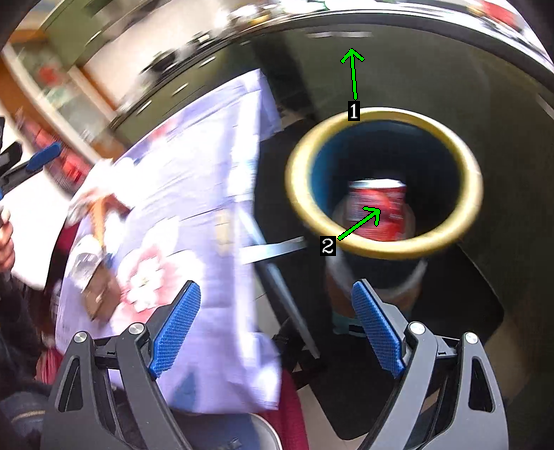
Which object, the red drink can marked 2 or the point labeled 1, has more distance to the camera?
the point labeled 1
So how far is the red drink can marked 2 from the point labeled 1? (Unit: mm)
597 mm
